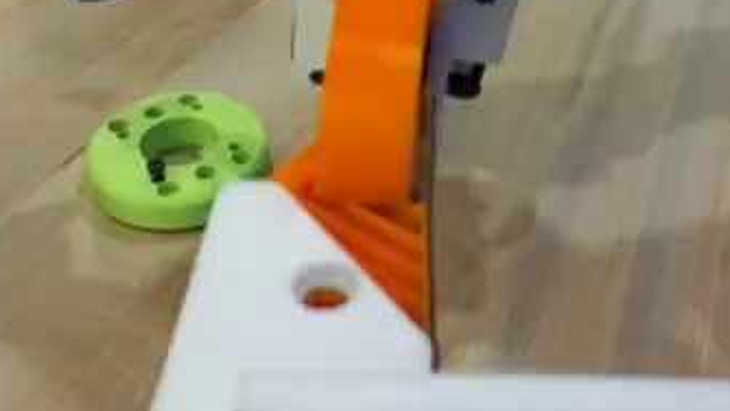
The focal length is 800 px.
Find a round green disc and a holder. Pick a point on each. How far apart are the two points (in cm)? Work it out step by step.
Round green disc: at (180, 156), depth ≈ 41.4 cm
Holder: at (125, 178), depth ≈ 37.6 cm
Gap in the image plane ≈ 1.6 cm
Depth gap = 41.4 - 37.6 = 3.8 cm
Total distance = √(gap in the image plane² + depth gap²) = √(1.6² + 3.8²) = 4.1 cm
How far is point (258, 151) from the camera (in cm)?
39.6
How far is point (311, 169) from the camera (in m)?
0.151
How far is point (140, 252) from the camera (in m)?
0.366
